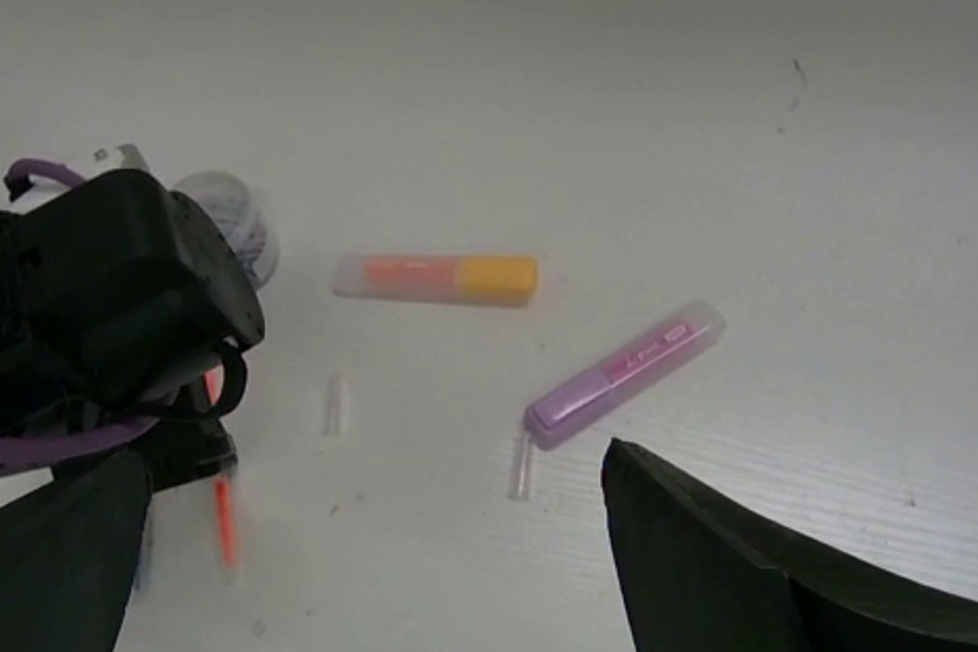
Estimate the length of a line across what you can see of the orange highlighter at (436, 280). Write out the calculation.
Physical size ~ 12.0 cm
Endpoints: (334, 280), (536, 280)
Size in the image = 536 - 334 = 202 px
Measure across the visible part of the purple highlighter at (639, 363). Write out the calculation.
Physical size ~ 11.9 cm
Endpoints: (530, 433), (716, 315)
Size in the image = sqrt((716 - 530)**2 + (433 - 315)**2) = 220 px
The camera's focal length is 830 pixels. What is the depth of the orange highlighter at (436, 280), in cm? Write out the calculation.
Distance = focal length * physical size / size in the image = 830 * 12.0 / 202 = 49.3 cm
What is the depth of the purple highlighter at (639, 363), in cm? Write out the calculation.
Distance = focal length * physical size / size in the image = 830 * 11.9 / 220 = 44.9 cm
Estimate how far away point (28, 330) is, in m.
0.232
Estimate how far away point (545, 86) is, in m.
0.540
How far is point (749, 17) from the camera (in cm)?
53.8
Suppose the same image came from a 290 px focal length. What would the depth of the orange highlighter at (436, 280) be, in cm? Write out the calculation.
Distance = focal length * physical size / size in the image = 290 * 12.0 / 202 = 17.2 cm
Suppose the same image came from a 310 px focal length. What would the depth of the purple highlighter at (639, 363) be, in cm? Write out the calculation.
Distance = focal length * physical size / size in the image = 310 * 11.9 / 220 = 16.8 cm
